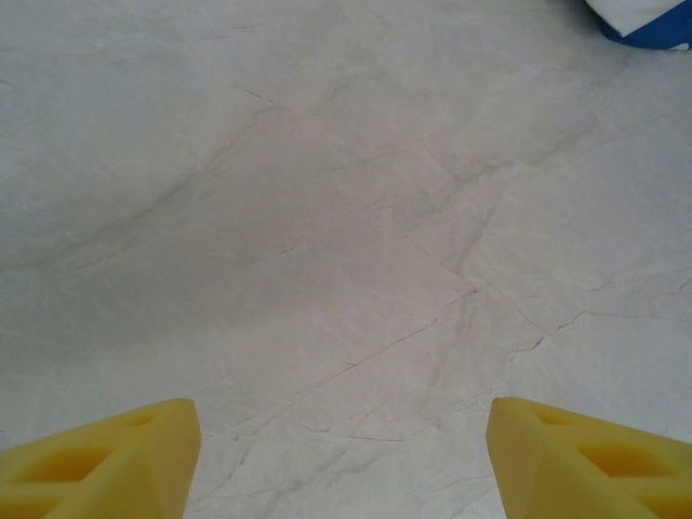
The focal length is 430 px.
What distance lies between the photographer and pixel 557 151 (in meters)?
0.332

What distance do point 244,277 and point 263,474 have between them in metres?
0.107

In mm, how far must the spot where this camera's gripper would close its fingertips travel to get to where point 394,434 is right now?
163

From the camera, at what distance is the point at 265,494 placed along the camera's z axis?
217 mm

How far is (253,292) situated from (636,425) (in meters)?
0.260

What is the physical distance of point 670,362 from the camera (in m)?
0.293

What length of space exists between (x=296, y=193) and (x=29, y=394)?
0.592 ft

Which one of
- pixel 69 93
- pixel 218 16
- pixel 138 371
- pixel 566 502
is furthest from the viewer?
pixel 218 16

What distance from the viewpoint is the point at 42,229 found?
23.5 cm

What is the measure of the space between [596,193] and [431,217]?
0.143m

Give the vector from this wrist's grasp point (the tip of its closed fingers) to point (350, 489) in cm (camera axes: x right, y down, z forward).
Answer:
(0.5, 8.7, 13.3)

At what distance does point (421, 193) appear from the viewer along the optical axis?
294 mm

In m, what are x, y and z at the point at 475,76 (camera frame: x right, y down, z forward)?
(0.109, -0.148, 0.338)

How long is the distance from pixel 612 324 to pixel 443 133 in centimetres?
18.0

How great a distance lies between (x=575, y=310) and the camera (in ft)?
0.953

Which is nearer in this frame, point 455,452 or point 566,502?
point 566,502

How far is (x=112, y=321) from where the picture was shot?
22.8 cm

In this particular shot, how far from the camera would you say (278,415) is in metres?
0.230

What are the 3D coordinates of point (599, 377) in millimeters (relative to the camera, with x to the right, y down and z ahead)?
(172, 77, 278)

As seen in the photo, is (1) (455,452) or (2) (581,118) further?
(2) (581,118)

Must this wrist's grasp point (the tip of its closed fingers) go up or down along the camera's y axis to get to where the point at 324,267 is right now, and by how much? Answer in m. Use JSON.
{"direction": "up", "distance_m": 0.031}

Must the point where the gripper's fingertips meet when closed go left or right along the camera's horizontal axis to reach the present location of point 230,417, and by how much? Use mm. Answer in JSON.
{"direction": "left", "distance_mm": 59}

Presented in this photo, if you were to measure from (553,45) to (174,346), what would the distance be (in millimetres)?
388

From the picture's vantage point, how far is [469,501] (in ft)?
0.772

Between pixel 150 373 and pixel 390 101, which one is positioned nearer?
pixel 150 373

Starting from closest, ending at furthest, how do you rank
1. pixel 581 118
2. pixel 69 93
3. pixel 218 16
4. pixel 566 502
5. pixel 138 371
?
pixel 566 502
pixel 138 371
pixel 69 93
pixel 218 16
pixel 581 118

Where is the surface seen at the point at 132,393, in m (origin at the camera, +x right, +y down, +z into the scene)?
(-0.108, 0.069, 0.220)
